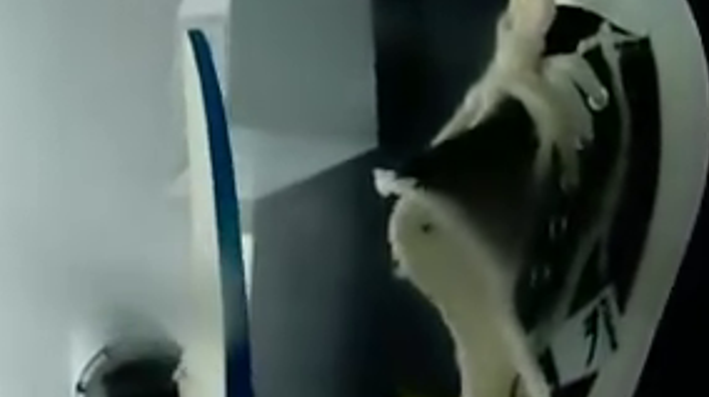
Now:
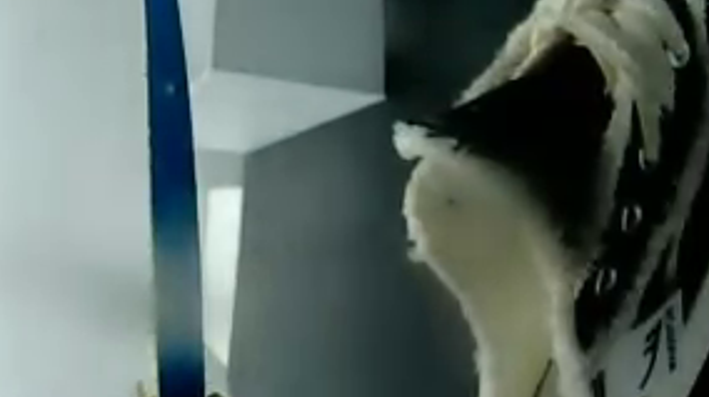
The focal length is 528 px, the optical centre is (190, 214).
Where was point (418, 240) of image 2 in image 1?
[401, 261]
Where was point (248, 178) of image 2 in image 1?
[259, 220]
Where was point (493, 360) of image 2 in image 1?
[468, 355]
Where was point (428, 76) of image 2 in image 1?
[417, 119]
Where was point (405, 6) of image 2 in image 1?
[395, 55]
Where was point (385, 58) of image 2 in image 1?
[378, 107]
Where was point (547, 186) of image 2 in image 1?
[482, 207]
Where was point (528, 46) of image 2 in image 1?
[480, 102]
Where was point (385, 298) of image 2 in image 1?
[387, 322]
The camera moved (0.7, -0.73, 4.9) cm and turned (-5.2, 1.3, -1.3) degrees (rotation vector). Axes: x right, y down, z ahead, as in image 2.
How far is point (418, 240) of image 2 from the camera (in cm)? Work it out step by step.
Same point in image 1: (401, 261)
Lens distortion: too large to triangulate
Depth ~ 18.2 cm
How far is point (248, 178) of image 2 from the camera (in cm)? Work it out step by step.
Same point in image 1: (259, 220)
Lens distortion: small
Corrected for the turn = (259, 220) rotated by (5.2, -1.3, 1.3) degrees = (247, 173)
Disparity in y = 173 - 178 = -5 px, too small to triangulate
Depth ~ 74.6 cm
